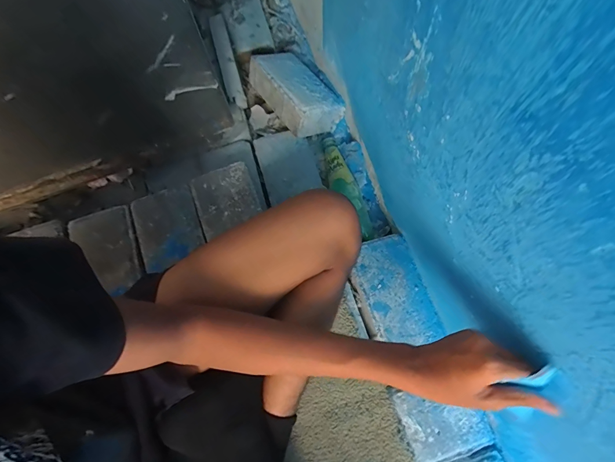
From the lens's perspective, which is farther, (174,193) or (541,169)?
(174,193)

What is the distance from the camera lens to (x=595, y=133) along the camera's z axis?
20.1 centimetres

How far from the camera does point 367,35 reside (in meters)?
0.49

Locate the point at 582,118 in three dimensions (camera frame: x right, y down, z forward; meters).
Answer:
(0.174, -0.071, 0.206)

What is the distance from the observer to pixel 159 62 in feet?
1.51

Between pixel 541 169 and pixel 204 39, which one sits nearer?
pixel 541 169

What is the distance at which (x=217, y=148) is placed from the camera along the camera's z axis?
68.6 cm

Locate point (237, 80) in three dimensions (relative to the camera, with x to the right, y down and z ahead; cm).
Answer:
(-14.2, -30.6, 68.6)

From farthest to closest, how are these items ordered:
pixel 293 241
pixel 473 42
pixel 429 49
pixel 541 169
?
1. pixel 293 241
2. pixel 429 49
3. pixel 473 42
4. pixel 541 169

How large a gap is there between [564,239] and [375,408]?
332mm

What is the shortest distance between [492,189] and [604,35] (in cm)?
14.5

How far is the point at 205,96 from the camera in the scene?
0.54 metres

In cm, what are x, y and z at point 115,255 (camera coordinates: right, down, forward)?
(-31.8, 4.1, 56.0)

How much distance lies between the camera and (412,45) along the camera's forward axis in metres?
0.37

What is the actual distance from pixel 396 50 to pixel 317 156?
293 millimetres

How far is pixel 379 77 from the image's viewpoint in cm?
48.0

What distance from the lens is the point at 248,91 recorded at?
786mm

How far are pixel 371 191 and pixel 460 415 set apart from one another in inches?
15.75

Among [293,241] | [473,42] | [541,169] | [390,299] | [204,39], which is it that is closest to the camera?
[541,169]

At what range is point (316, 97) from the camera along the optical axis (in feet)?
2.16

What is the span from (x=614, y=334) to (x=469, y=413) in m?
0.29

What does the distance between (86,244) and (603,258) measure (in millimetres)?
668

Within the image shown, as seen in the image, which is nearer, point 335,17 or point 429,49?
point 429,49
